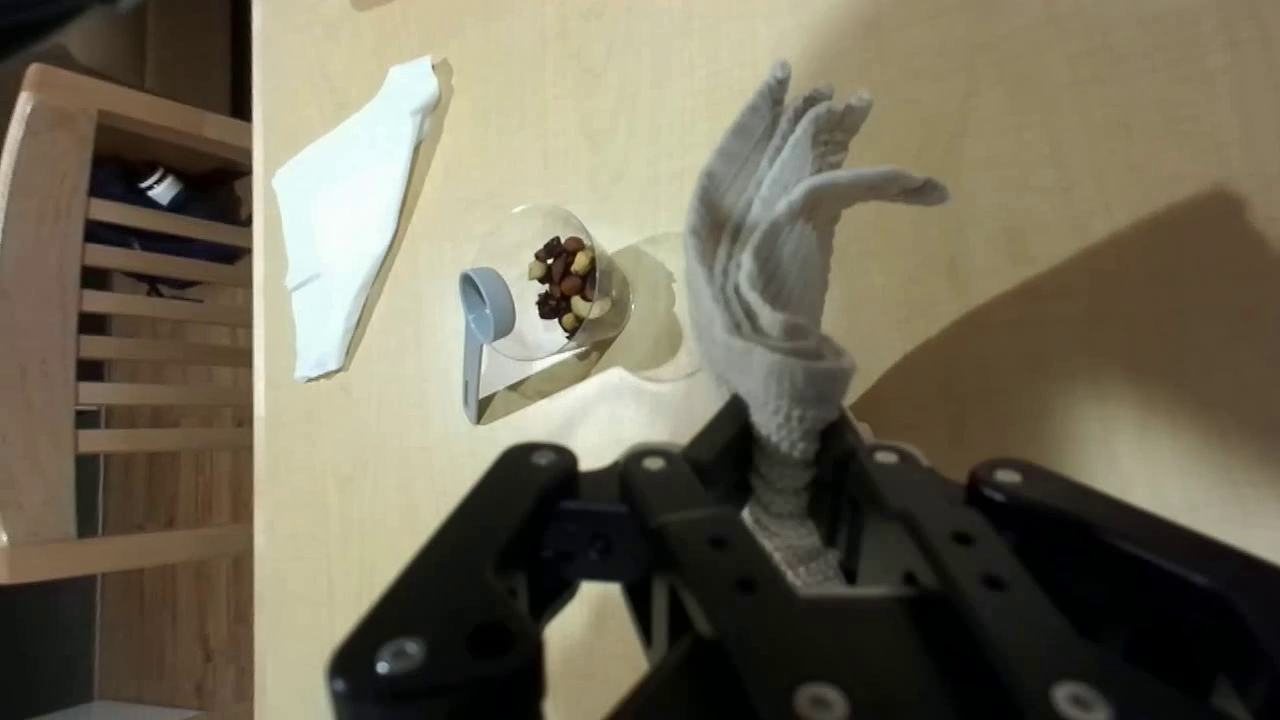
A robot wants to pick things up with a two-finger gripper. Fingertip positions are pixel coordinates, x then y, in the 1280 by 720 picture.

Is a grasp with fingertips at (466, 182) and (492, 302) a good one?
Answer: No

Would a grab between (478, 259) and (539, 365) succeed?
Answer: Yes

